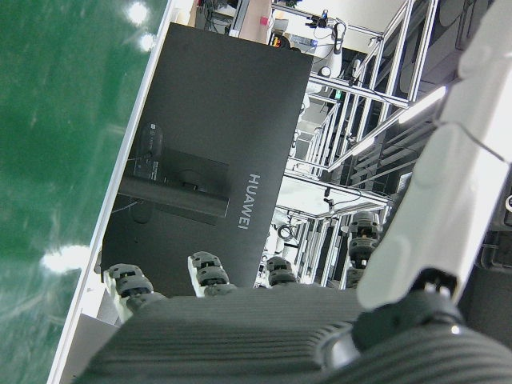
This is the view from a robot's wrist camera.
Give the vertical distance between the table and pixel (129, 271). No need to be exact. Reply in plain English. Pixel (129, 271) is 49 mm above the table.
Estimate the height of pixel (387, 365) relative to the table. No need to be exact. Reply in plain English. Relative to the table, the height of pixel (387, 365) is 122 mm.
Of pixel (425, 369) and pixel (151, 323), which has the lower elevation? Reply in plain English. The one that's lower is pixel (151, 323).
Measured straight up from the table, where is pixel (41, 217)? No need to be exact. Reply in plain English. Measured up from the table, pixel (41, 217) is at 0 mm.
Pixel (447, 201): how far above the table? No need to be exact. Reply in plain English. Pixel (447, 201) is 126 mm above the table.
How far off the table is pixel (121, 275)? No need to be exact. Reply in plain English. Pixel (121, 275) is 47 mm above the table.
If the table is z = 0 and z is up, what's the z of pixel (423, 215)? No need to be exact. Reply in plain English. Measured up from the table, pixel (423, 215) is at 124 mm.
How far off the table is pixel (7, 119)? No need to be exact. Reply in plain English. Pixel (7, 119) is 0 mm above the table.
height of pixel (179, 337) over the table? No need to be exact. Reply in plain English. Relative to the table, the height of pixel (179, 337) is 84 mm.
